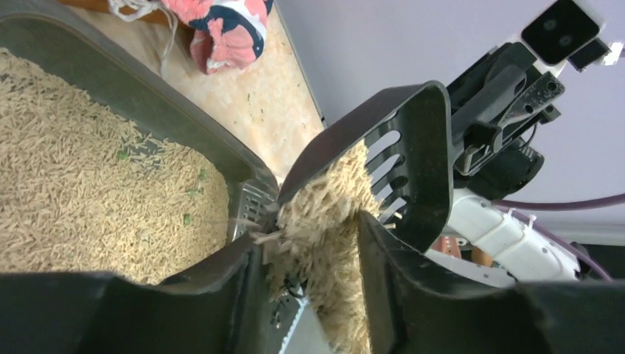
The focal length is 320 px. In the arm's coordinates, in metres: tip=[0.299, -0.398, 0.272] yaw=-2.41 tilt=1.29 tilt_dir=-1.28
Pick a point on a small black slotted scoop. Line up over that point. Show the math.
Small black slotted scoop: pixel (417, 110)
Spot straight below the gripper: (317, 218)
Gap right in the image ≈ 0.030 m
Gap up in the image ≈ 0.055 m
Image right, in the arm's axes = (cos(yaw), sin(yaw)) = (cos(-2.41), sin(-2.41)) = (-0.744, -0.668)
Image up, in the arm's axes = (-sin(yaw), cos(yaw)) = (0.668, -0.744)
Move = gap right * image right + gap up * image up = 0.030 * (-0.744, -0.668) + 0.055 * (0.668, -0.744) = (0.014, -0.061) m
Goal = tip + move = (0.299, -0.398) + (0.014, -0.061) = (0.313, -0.459) m
Distance to move = sqrt(0.014^2 + (-0.061)^2) = 0.063 m
Lined up already (within 0.02 m)? 0.063 >= 0.02, so no
